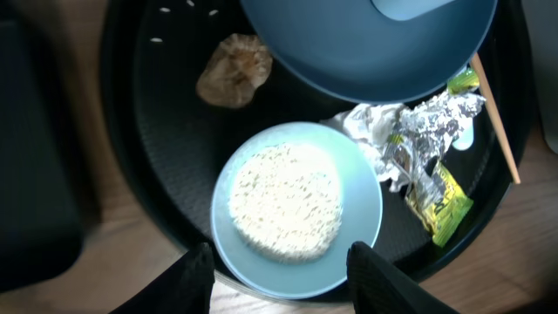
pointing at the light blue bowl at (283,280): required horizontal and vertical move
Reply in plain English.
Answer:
The sideways and vertical offset from the gripper's axis to the light blue bowl is 0.3 cm to the right and 9.8 cm down.
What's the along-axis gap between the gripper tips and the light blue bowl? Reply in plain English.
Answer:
Measured along the approach axis, the fingertips are short of the light blue bowl by 7.3 cm.
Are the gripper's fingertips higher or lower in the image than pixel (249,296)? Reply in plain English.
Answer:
The gripper's fingertips are higher in the image.
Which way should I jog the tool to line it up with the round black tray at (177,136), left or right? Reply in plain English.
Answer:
The round black tray lies to the gripper's left.
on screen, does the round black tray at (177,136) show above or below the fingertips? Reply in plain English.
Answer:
The round black tray at (177,136) appears above the fingertips in the frame.
